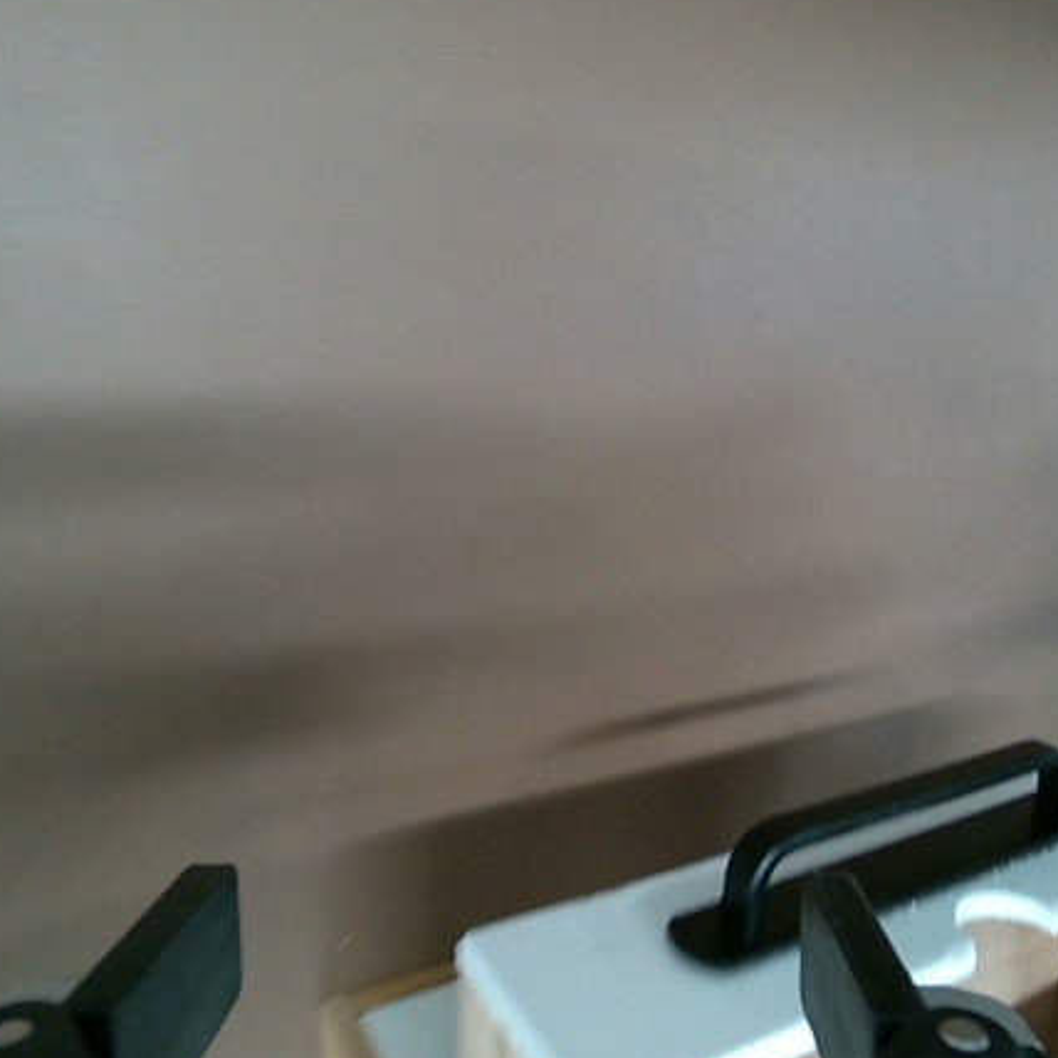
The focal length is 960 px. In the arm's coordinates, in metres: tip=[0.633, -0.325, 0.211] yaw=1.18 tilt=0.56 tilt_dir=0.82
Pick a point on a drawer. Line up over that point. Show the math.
Drawer: at (624, 975)
Where the gripper would land: (249, 563)
Gap right in the image: about 0.069 m
Gap up in the image: about -0.106 m
Image right, in the arm's axes = (cos(yaw), sin(yaw)) = (cos(1.18), sin(1.18)) = (0.381, 0.925)
Image up, in the arm's axes = (-sin(yaw), cos(yaw)) = (-0.925, 0.381)
Move = gap right * image right + gap up * image up = 0.069 * (0.381, 0.925) + (-0.106) * (-0.925, 0.381) = (0.124, 0.023) m
Goal = tip + move = (0.633, -0.325) + (0.124, 0.023) = (0.757, -0.302) m
Length of the move = sqrt(0.124^2 + 0.023^2) = 0.126 m
Already lined up (within 0.02 m)? 0.126 >= 0.02, so no
